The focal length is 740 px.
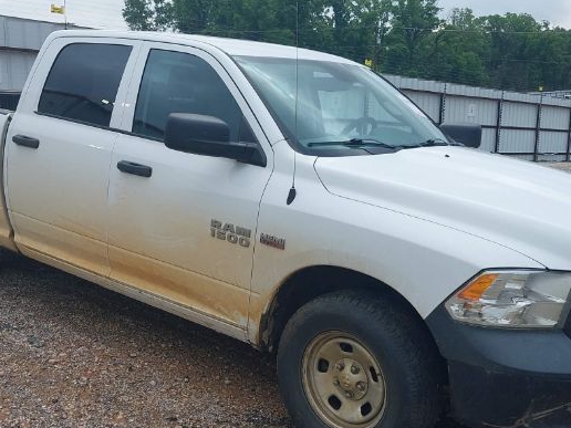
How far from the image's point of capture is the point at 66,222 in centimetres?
460

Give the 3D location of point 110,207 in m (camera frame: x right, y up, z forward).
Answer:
(-1.02, 0.04, 4.31)

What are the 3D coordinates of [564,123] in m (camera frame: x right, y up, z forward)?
(11.62, 3.77, 31.11)

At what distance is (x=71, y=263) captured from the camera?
471cm

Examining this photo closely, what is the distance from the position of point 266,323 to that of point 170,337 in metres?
1.44

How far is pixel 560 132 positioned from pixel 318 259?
2955 cm

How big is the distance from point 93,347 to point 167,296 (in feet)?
2.92

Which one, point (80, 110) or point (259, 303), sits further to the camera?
point (80, 110)

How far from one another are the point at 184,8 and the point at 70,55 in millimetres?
7190

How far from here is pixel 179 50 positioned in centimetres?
435

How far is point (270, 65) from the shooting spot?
13.9 ft

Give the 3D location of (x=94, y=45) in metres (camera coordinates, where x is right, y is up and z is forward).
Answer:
(-1.24, 1.09, 4.84)

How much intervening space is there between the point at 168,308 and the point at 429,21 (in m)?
23.2

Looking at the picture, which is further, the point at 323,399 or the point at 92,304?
the point at 92,304

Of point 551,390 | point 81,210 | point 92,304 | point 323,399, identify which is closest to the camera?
point 551,390

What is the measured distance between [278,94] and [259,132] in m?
0.31

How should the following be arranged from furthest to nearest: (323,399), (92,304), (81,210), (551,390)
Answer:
(92,304) > (81,210) > (323,399) > (551,390)

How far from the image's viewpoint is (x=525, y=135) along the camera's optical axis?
28.0m

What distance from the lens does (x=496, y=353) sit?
293cm

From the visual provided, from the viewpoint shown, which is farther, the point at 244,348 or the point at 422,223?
the point at 244,348

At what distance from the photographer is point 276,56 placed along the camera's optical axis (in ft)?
14.5

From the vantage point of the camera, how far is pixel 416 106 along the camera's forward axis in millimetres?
5013

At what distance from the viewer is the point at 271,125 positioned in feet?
12.5
